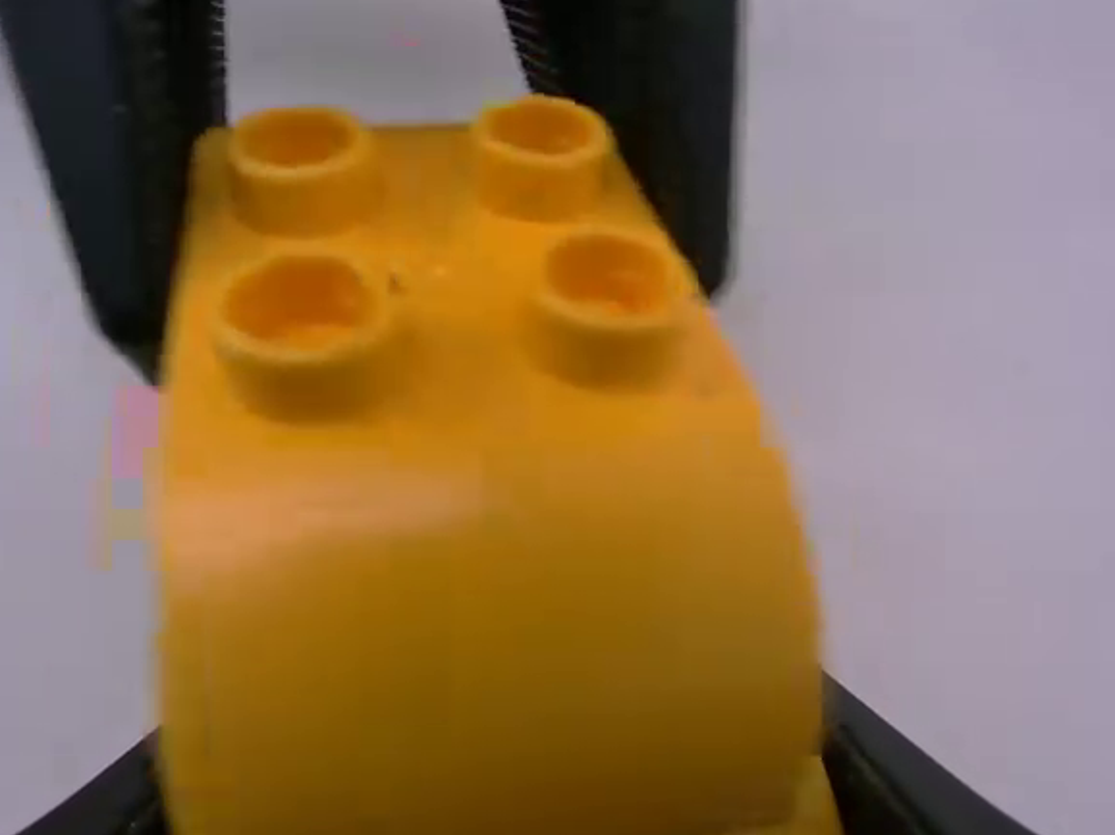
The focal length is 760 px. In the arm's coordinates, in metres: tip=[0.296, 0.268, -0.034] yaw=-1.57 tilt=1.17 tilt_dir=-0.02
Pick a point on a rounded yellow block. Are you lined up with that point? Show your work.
Rounded yellow block: at (475, 608)
Going straight down, the gripper lands at: (520, 702)
Offset right in the picture ~ -0.004 m
Offset up in the picture ~ -0.019 m, ignoring height (the point only appears above the landing spot because of the viewpoint)
Picture right, in the arm's axes = (cos(yaw), sin(yaw)) = (cos(-1.57), sin(-1.57)) = (0.001, -1.000)
Picture up, in the arm's axes = (-sin(yaw), cos(yaw)) = (1.000, 0.001)
Move = offset right * picture right + offset up * picture up = -0.004 * (0.001, -1.000) + (-0.019) * (1.000, 0.001) = (-0.019, 0.004) m
New position = tip + move = (0.296, 0.268) + (-0.019, 0.004) = (0.277, 0.272) m
Distance to move = sqrt((-0.019)**2 + 0.004**2) = 0.019 m
Lined up (within 0.02 m)? 0.019 < 0.02, so yes
